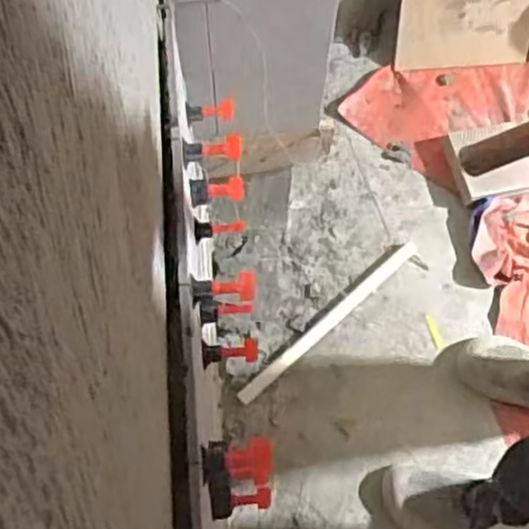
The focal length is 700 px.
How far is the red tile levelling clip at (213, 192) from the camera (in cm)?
80.0
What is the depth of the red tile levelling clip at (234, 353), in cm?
74.3
